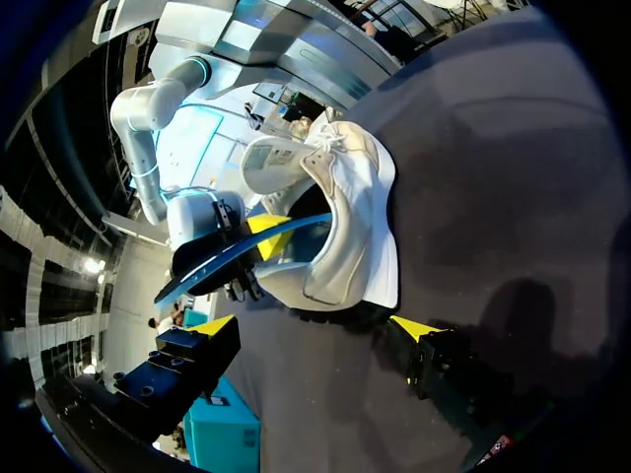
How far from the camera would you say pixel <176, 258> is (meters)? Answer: approx. 0.204 m
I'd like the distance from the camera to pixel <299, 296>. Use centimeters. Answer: approx. 15.2 cm
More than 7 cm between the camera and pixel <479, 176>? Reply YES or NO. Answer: YES
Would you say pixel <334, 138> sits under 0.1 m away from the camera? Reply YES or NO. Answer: NO
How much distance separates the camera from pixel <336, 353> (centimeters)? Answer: approx. 21.8 cm
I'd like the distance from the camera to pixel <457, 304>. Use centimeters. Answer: approx. 13.0 cm
